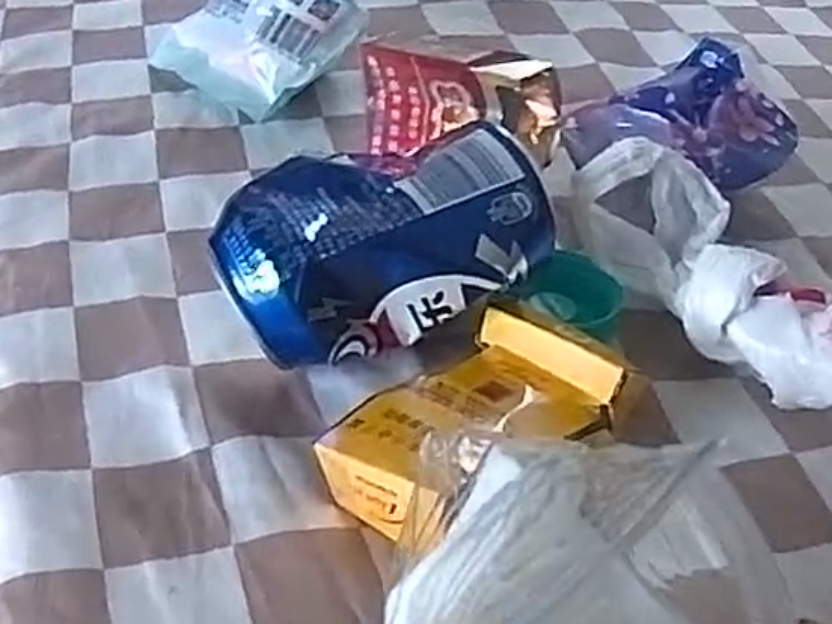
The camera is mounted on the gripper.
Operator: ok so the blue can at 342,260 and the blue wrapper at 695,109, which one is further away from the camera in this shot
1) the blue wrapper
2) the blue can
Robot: 1)
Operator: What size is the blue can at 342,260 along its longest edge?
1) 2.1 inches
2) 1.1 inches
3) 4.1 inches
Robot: 3)
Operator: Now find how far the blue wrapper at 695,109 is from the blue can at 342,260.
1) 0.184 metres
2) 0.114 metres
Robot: 1)
